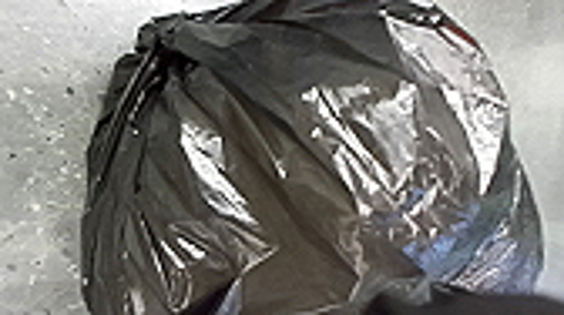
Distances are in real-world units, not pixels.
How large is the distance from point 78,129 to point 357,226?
21.3 centimetres

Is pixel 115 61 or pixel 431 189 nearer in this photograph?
pixel 431 189

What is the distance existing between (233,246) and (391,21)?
118mm

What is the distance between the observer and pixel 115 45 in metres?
0.233

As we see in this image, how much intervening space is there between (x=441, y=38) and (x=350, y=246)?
106 millimetres

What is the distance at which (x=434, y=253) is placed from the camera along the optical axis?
139 millimetres

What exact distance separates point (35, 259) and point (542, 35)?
106.4 cm

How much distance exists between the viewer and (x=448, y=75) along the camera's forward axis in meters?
0.141

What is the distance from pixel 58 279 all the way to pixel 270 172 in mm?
205

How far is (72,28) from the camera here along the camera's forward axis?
0.710 feet

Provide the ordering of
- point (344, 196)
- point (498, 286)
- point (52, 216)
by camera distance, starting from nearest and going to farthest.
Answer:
point (344, 196) → point (498, 286) → point (52, 216)

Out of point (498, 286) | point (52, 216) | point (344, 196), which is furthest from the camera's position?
point (52, 216)

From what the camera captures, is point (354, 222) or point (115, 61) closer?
point (354, 222)

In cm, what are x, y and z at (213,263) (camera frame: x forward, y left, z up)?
(13.1, 2.9, -4.5)

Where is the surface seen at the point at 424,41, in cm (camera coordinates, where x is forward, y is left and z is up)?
(13.9, -6.5, 5.3)

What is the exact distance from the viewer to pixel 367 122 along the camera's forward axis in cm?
11.9

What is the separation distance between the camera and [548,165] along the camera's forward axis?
3.023 ft

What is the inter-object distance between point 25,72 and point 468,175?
0.893 feet

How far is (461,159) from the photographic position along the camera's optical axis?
132 mm

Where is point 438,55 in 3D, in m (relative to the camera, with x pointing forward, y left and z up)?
(0.141, -0.072, 0.047)

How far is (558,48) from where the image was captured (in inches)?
33.74

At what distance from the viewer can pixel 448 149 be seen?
5.07 inches

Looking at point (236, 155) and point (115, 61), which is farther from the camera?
point (115, 61)
